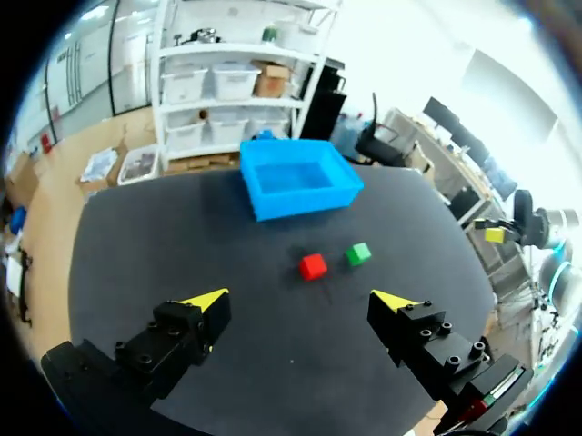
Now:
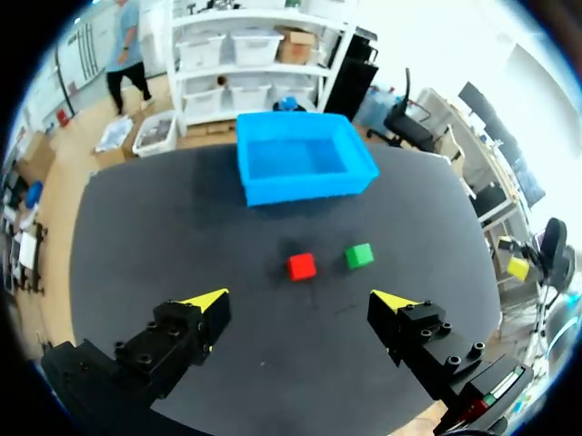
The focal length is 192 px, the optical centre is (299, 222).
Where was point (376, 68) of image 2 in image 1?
[345, 96]
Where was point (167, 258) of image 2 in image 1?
[182, 271]
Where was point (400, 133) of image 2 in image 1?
[371, 155]
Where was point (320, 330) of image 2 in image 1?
[338, 323]
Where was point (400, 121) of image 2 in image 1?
[370, 144]
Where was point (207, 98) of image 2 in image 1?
[189, 132]
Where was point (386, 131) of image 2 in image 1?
[358, 155]
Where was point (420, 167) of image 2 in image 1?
[397, 179]
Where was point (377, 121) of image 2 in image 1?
[349, 147]
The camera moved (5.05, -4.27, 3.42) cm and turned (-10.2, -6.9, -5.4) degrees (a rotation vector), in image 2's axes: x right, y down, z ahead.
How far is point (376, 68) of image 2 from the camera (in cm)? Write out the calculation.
Match in image 1: (345, 96)
Lens distortion: too large to triangulate
Depth by eye ≈ 111.1 cm
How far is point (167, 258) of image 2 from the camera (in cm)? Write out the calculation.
Match in image 1: (182, 271)
Lens distortion: too large to triangulate
Depth by eye ≈ 24.1 cm
